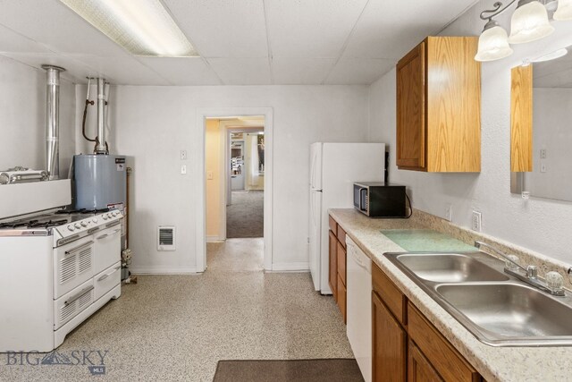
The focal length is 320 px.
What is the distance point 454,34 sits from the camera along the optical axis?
216 centimetres

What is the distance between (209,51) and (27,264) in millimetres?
2187

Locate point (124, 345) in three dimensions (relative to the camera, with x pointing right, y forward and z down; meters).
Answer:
(-1.24, 2.43, 1.19)

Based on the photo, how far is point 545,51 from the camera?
143 centimetres

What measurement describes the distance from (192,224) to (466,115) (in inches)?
128

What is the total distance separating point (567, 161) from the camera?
1.32 meters

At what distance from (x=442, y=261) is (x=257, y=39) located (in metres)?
2.08

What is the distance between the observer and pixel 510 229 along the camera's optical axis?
1.65 meters

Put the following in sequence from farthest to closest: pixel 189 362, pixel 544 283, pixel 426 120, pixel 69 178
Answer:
1. pixel 69 178
2. pixel 189 362
3. pixel 426 120
4. pixel 544 283

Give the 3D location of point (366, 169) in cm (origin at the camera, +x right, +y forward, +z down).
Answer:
(84, 329, -22)

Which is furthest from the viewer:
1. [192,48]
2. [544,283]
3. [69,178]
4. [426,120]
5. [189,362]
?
[69,178]

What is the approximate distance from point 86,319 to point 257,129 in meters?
4.75

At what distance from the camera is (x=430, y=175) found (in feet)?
8.27

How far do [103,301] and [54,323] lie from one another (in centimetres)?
61

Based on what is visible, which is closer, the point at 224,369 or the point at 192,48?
the point at 224,369

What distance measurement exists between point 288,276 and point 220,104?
2.31 metres

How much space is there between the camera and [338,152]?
3.22m

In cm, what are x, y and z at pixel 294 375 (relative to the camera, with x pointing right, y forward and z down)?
(6, 210, 122)

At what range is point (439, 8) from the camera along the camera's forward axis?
78.7 inches

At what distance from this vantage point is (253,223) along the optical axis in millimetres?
7328

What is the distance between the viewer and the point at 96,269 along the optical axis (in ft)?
9.37

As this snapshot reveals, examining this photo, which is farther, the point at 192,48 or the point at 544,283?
the point at 192,48

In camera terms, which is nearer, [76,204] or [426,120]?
[426,120]
